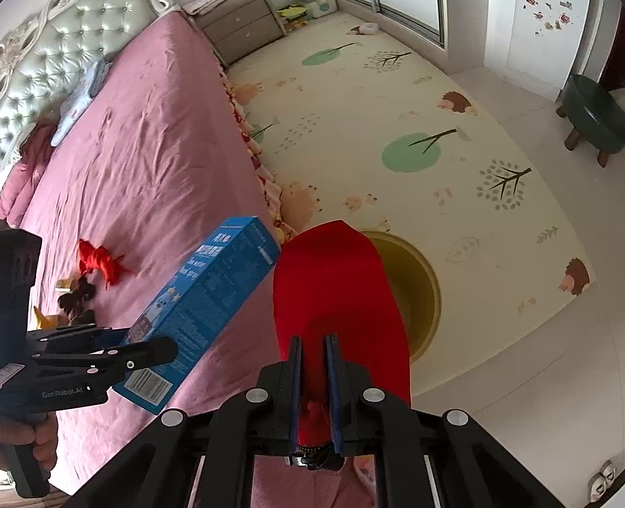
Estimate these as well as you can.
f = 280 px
Could you check if pixel column 289, row 394 is closer to the camera than 12 centimetres? Reply YES or NO.
=> YES
Could you check if pixel column 141, row 134 is closer to the camera than 30 centimetres? Reply YES or NO.
=> NO
Could you check if pixel column 376, row 312 is closer to the camera than 30 centimetres? Reply YES or NO.
=> YES
